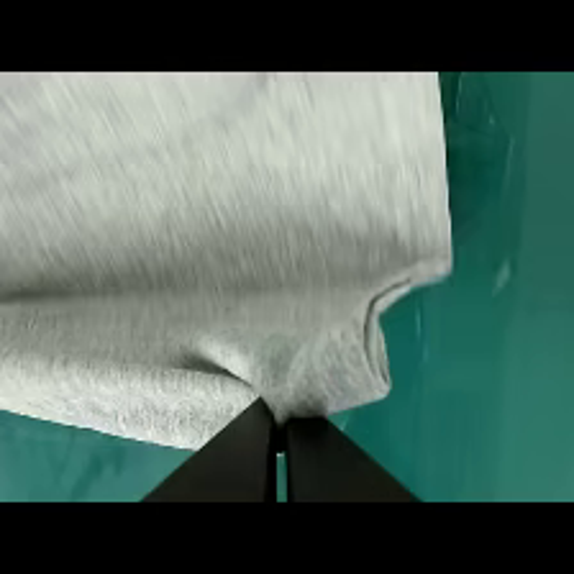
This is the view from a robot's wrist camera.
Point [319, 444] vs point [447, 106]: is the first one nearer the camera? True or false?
true
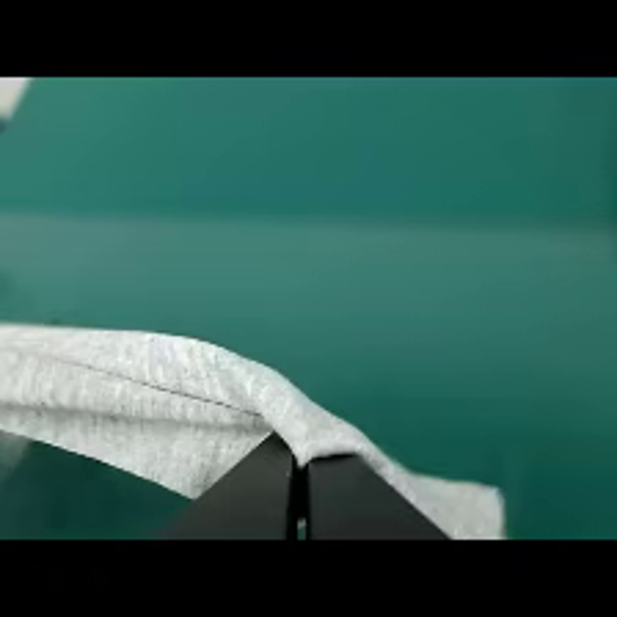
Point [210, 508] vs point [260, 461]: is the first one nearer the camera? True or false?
true
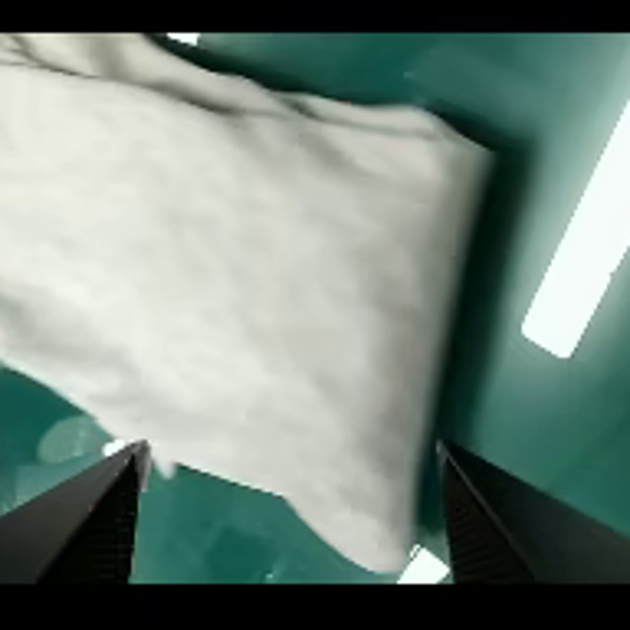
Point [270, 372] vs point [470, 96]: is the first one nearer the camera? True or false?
false
